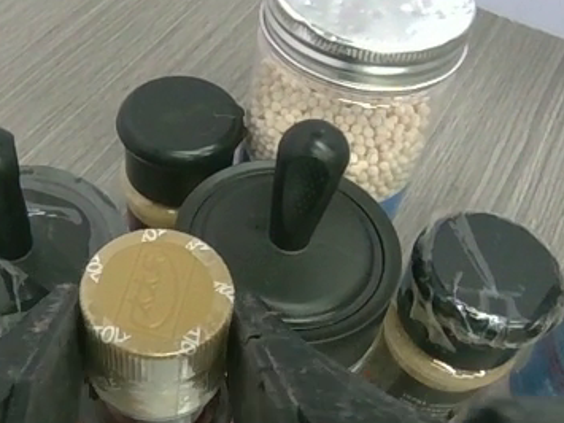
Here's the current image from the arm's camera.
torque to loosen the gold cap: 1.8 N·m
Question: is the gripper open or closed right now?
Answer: partly open, around a gold-capped bottle

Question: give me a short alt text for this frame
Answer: A gripper at a gold-capped bottle among black-lidded containers and a jar of pale beads on a grey wood-grain surface.

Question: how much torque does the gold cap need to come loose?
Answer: The gold cap needs 1.8 N·m to come loose.

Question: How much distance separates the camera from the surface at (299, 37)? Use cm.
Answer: 18.8 cm

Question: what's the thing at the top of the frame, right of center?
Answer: clear jar of small pale beads

